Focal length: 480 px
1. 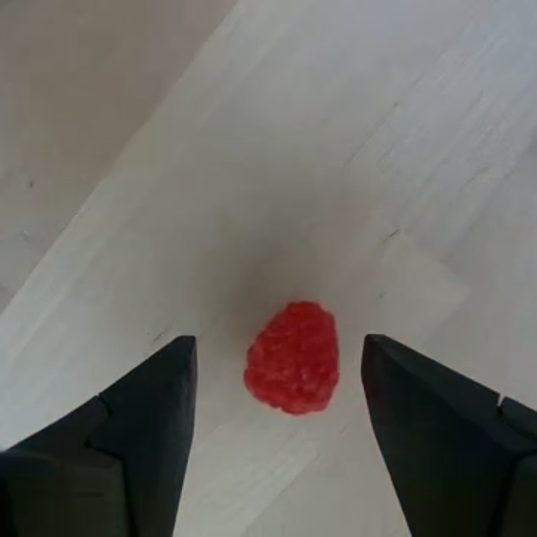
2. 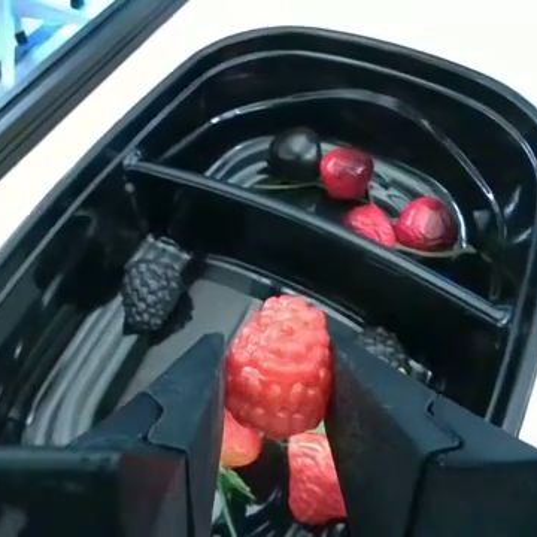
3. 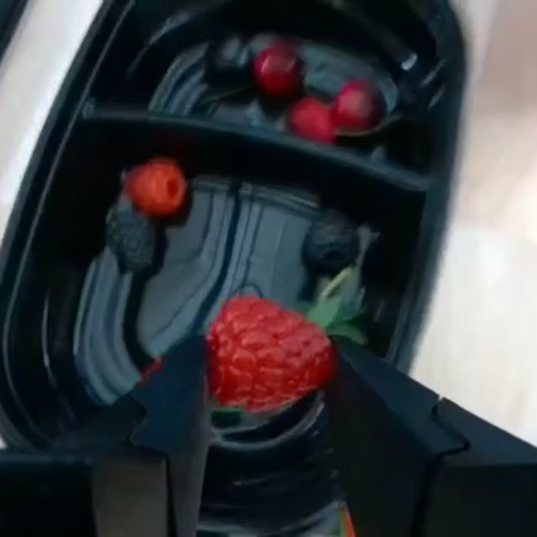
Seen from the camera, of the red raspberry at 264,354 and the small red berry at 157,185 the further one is the small red berry.
